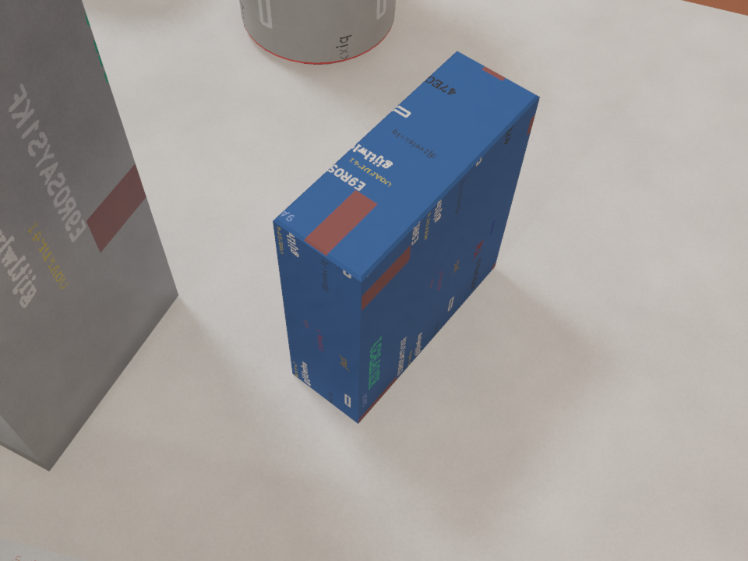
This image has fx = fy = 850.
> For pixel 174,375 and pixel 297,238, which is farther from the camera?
The more distant is pixel 174,375.
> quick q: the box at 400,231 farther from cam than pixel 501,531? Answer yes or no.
no
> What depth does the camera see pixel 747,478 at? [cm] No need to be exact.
26 cm, roughly.
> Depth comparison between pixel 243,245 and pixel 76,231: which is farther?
Looks like pixel 243,245.
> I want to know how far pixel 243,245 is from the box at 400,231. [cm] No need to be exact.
They're about 11 cm apart.
